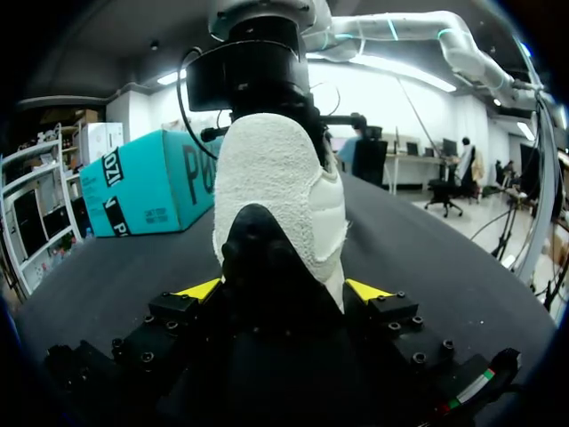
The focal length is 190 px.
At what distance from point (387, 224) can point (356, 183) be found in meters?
0.283

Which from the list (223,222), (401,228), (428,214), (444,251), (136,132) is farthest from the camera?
(136,132)

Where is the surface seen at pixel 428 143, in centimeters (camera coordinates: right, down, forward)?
(298.6, -156.0, 285.0)

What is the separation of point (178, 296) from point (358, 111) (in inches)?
138.27

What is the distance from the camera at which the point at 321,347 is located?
8.8 centimetres

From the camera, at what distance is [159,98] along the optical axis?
2.515 meters

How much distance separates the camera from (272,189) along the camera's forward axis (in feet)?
0.267

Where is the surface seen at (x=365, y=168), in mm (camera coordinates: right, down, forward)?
(943, -581, 1999)

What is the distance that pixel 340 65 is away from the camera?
93.84 inches

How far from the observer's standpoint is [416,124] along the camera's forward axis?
272.3cm

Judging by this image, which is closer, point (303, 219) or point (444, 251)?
point (303, 219)

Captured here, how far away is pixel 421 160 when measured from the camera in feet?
8.643

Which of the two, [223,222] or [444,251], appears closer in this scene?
[223,222]

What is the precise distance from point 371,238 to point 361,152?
2017mm

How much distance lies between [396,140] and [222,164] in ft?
12.123

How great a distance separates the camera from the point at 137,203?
236 mm

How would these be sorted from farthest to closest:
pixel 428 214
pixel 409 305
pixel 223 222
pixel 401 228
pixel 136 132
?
pixel 136 132 > pixel 428 214 > pixel 401 228 > pixel 223 222 > pixel 409 305

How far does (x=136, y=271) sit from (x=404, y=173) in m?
3.954

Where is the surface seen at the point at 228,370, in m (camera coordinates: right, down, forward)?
(-0.029, 0.079, 0.071)

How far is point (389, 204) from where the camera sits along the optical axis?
0.307 m

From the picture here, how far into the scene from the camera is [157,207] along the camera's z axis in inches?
9.49

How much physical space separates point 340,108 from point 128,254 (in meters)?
3.365
